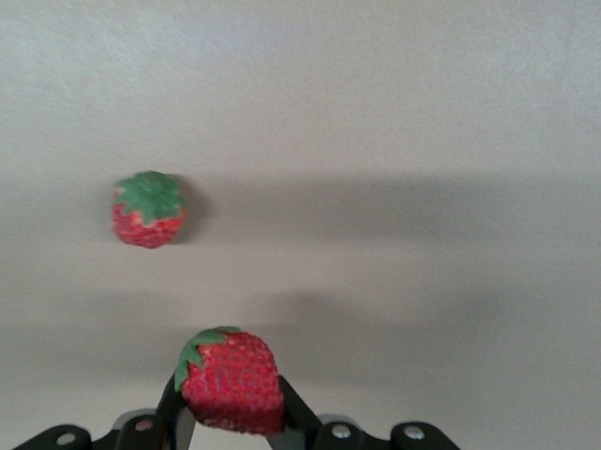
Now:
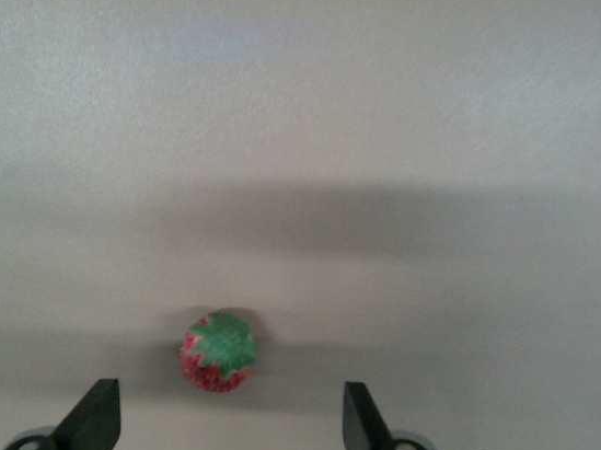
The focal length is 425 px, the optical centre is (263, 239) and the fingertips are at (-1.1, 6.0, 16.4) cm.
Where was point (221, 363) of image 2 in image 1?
[143, 210]
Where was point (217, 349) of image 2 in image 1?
[138, 196]
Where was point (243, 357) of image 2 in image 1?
[166, 206]
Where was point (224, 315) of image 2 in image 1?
[149, 171]
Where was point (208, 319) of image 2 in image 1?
[134, 175]
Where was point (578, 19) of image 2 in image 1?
out of view
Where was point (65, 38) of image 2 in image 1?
out of view
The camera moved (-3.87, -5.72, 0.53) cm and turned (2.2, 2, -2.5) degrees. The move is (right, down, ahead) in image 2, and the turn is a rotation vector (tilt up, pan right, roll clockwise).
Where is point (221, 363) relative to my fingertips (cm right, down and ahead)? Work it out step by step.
Match in image 1: (143, 210)
Lens distortion: small
With the camera's turn undone = (143, 210) rotated by (-2.2, -2, 2.5) degrees = (128, 221)
Shift in y = 221 - 363 = -142 px
Pixels from centre = 221 - 239 = -18 px
Depth = (focal length · move down - pixels from centre · move ahead) / shift = (425 · (-5.72) - (-18) · 0.53) / (-142) = (-2431 - (-9.54)) / (-142) = -2421.46 / (-142) = 17.1 cm
Right of the camera = (x - centre x) · depth / focal length = (221 - 263) · 17.1 / 425 = -1.7 cm
Down from the camera = (y - centre y) · depth / focal length = (363 - 239) · 17.1 / 425 = 5.0 cm
Offset = (right, down, depth) - fingertips = (-1.7, 5.0, 17.1) - (-1.1, 6.0, 16.4) = (-0.6, -1.0, 0.7) cm
If I closed now, would that point be between the fingertips? maybe
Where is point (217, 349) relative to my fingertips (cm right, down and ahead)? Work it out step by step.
Match in image 1: (138, 196)
Lens distortion: small
With the camera's turn undone = (138, 196) rotated by (-2.2, -2, 2.5) degrees = (124, 206)
Shift in y = 206 - 349 = -143 px
Pixels from centre = 206 - 239 = -33 px
Depth = (focal length · move down - pixels from centre · move ahead) / shift = (425 · (-5.72) - (-33) · 0.53) / (-143) = (-2431 - (-17.49)) / (-143) = -2413.51 / (-143) = 16.9 cm
Right of the camera = (x - centre x) · depth / focal length = (217 - 263) · 16.9 / 425 = -1.8 cm
Down from the camera = (y - centre y) · depth / focal length = (349 - 239) · 16.9 / 425 = 4.4 cm
Offset = (right, down, depth) - fingertips = (-1.8, 4.4, 16.9) - (-1.1, 6.0, 16.4) = (-0.7, -1.6, 0.5) cm
If I closed now, would that point be between the fingertips? maybe
